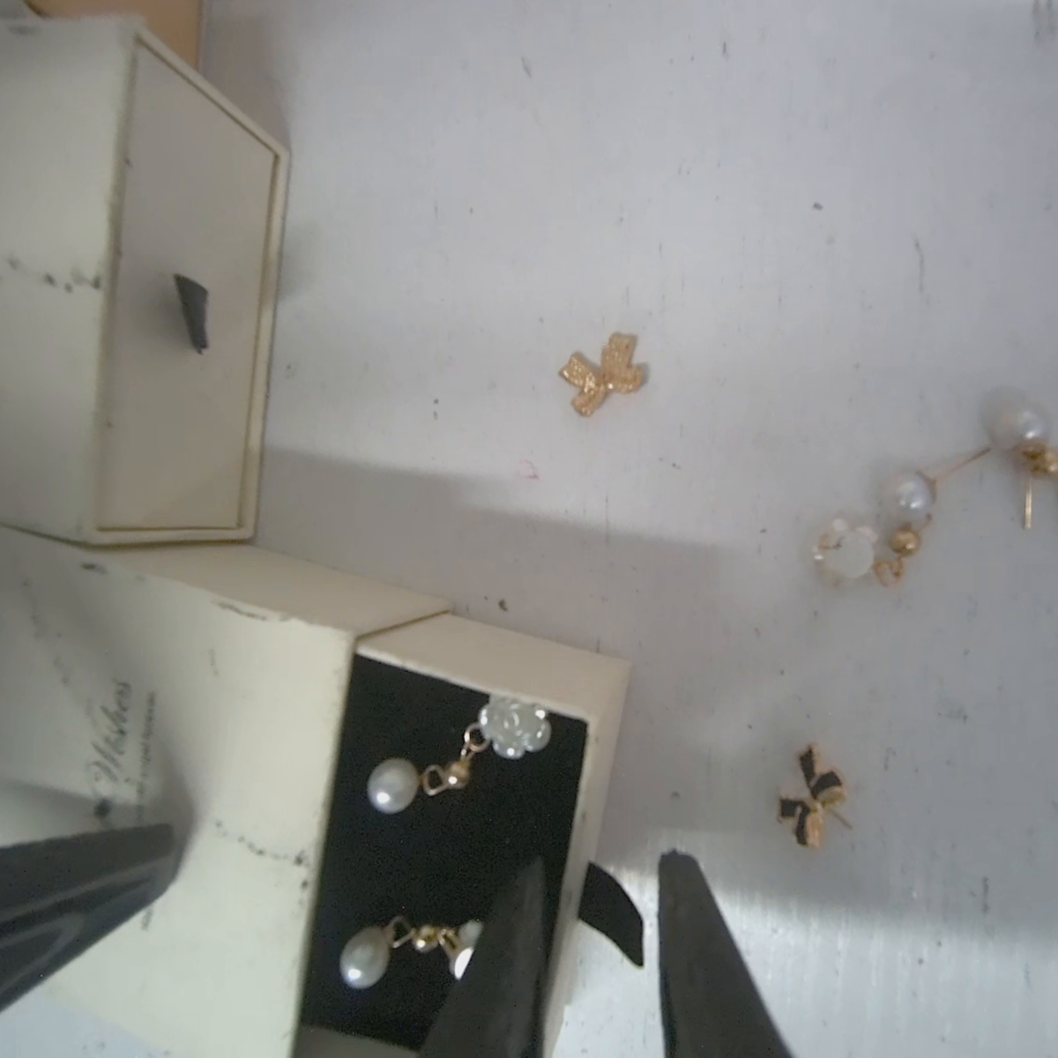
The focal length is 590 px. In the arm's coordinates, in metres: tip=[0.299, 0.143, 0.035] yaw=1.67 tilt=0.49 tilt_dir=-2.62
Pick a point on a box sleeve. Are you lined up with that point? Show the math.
Box sleeve: pixel (154, 686)
Where the gripper would land: (579, 877)
Gap right in the picture ≈ -0.070 m
Gap up in the picture ≈ 0.027 m
Picture right, in the arm's axes = (cos(yaw), sin(yaw)) = (cos(1.67), sin(1.67)) = (-0.099, 0.995)
Picture up, in the arm's axes = (-sin(yaw), cos(yaw)) = (-0.995, -0.099)
Move = gap right × picture right + gap up × picture up = -0.070 × (-0.099, 0.995) + 0.027 × (-0.995, -0.099) = (-0.020, -0.072) m
New position = tip + move = (0.299, 0.143) + (-0.020, -0.072) = (0.279, 0.071) m
Distance to move = √((-0.020)² + (-0.072)²) = 0.075 m
Lined up (within 0.02 m)? 0.075 ≥ 0.02, so no
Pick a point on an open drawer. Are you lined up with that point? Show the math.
Open drawer: pixel (592, 715)
Where the gripper would land: (579, 877)
Gap right in the picture ≈ 0.004 m
Gap up in the picture ≈ 0.027 m
Picture right, in the arm's axes = (cos(yaw), sin(yaw)) = (cos(1.67), sin(1.67)) = (-0.099, 0.995)
Picture up, in the arm's axes = (-sin(yaw), cos(yaw)) = (-0.995, -0.099)
Move = gap right × picture right + gap up × picture up = 0.004 × (-0.099, 0.995) + 0.027 × (-0.995, -0.099) = (-0.027, 0.001) m
New position = tip + move = (0.299, 0.143) + (-0.027, 0.001) = (0.272, 0.144) m
Distance to move = √((-0.027)² + 0.001²) = 0.027 m
Lined up (within 0.02 m)? 0.027 ≥ 0.02, so no
